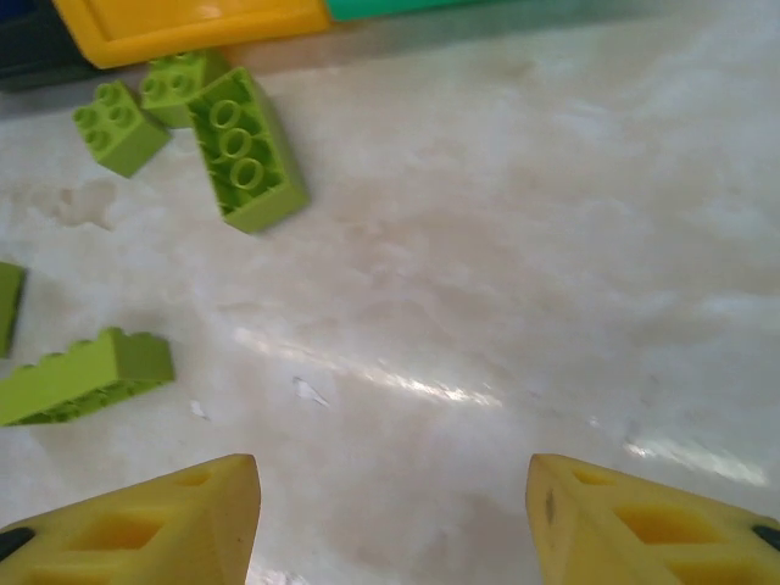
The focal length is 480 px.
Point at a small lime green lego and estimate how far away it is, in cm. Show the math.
Pixel: (248, 152)
Edges: (218, 79), (272, 223)
Size in pixels = sqrt((272 - 218)**2 + (223 - 79)**2) = 154 px
Physical size ~ 6.7 cm
Distance from the camera = focal length * physical size / size in pixels = 480 * 6.7 / 154 = 20.9 cm
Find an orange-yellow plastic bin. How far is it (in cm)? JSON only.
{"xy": [117, 33], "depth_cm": 20.8}
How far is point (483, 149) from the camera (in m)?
0.19
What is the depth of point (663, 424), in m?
0.15
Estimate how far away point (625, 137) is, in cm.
17.5
